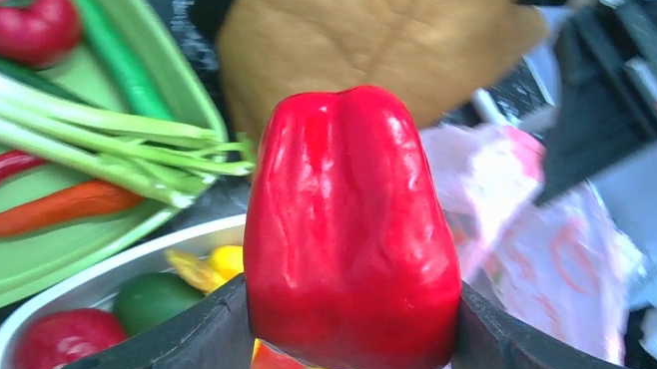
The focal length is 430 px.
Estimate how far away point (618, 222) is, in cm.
80.8
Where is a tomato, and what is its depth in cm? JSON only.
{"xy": [23, 20], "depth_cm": 35.5}
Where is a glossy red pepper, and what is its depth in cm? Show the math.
Pixel: (347, 229)
Edge pixels: (244, 249), (448, 226)
Apparent span = sqrt((448 - 244)^2 + (249 - 226)^2) = 205 px
Actual span: about 5.9 cm
Depth = focal length * actual span / apparent span = 430 * 5.9 / 205 = 12.4 cm
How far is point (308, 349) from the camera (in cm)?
12.5
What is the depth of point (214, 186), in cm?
46.2
